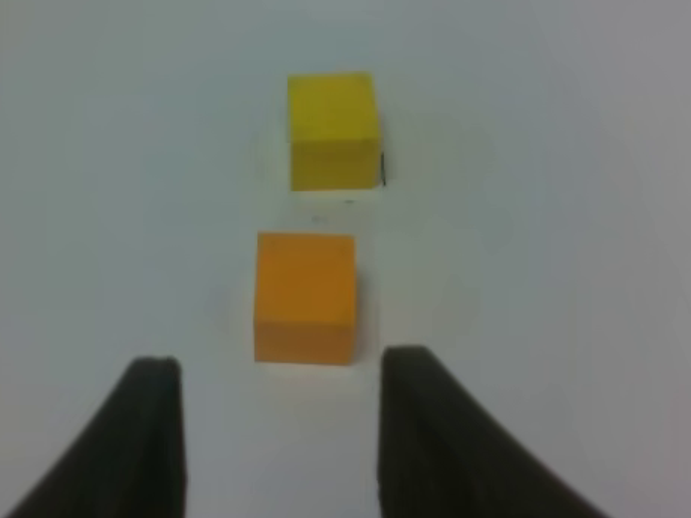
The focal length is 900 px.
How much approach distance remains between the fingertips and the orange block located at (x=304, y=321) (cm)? 20.7 cm
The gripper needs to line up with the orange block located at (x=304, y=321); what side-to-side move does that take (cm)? 2.3 cm right
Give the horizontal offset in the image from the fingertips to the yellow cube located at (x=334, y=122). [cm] 4.1 cm right
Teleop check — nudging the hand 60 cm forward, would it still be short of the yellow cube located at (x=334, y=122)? nope
